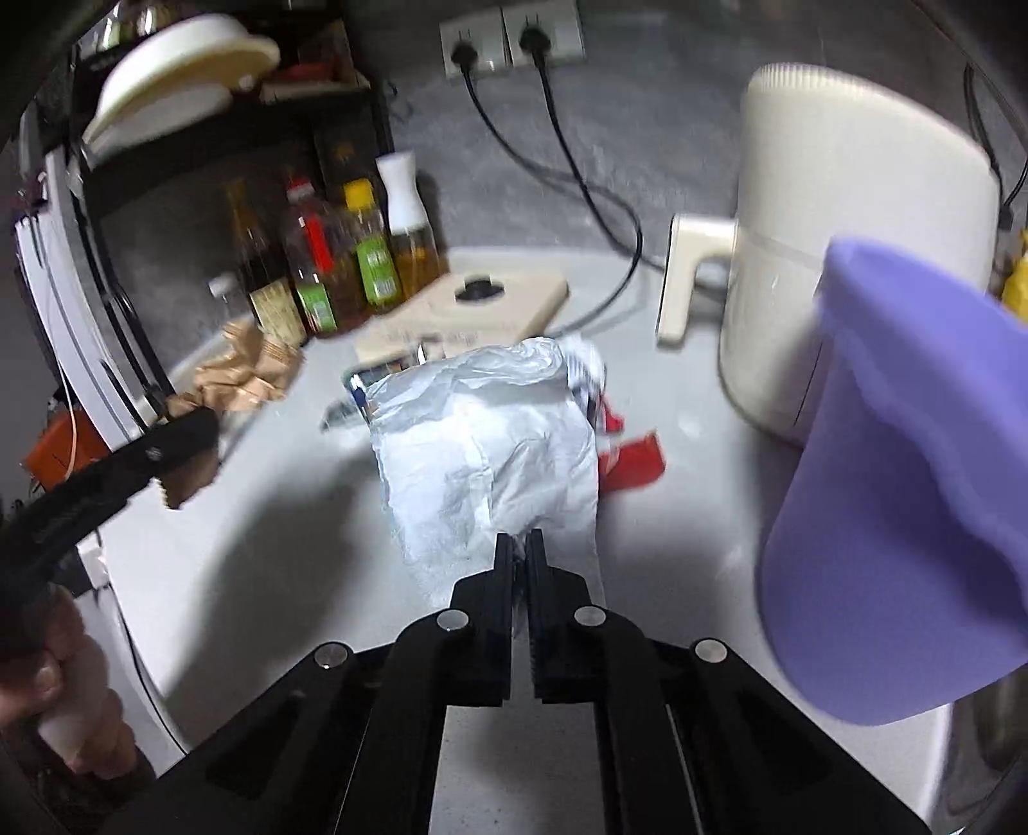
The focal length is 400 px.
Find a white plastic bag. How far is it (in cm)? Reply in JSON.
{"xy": [483, 442], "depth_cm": 12.7}
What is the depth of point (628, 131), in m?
0.31
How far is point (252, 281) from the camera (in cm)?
38.0
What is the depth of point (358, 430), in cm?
31.6
